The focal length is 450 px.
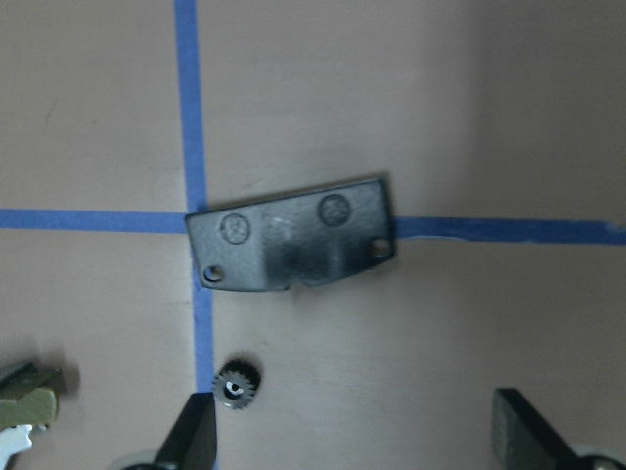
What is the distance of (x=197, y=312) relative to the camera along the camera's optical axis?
0.222 meters

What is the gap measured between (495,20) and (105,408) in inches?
10.34

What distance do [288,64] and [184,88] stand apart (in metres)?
0.048

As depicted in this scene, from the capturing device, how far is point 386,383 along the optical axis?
215mm

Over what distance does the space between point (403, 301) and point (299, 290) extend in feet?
0.157

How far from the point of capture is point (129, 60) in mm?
200

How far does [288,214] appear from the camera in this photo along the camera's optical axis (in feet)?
0.640

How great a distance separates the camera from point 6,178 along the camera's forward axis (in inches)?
8.76

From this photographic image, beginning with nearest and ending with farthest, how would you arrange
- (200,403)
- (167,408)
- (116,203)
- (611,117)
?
(200,403), (611,117), (116,203), (167,408)

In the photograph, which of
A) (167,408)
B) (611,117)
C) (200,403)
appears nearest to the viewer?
(200,403)

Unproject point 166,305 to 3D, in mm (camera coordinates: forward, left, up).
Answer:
(224, 73, -34)

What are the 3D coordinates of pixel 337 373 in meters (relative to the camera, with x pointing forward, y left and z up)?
(0.218, -0.011, -0.066)

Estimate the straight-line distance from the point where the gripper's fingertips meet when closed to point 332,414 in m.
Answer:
0.070

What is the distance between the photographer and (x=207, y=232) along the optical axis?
0.202 m

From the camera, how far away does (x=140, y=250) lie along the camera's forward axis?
0.220 metres

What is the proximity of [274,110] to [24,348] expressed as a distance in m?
0.186

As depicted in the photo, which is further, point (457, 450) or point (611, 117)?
point (457, 450)

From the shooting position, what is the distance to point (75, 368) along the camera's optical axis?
24.1cm

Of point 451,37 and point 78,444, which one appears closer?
point 451,37

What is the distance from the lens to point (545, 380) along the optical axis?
0.203m

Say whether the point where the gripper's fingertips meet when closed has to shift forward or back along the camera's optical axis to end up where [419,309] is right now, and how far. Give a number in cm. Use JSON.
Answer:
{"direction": "forward", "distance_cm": 4.5}

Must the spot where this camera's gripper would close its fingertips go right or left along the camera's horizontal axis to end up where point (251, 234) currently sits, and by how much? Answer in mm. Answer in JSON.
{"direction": "left", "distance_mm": 40}

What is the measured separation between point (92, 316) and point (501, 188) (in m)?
0.205

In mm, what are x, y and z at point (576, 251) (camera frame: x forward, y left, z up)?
(189, -109, -6)

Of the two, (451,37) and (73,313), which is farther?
(73,313)

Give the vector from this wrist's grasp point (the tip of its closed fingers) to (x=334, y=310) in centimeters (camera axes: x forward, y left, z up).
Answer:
(5.1, 0.4, 2.3)

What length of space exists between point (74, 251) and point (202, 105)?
0.099 meters
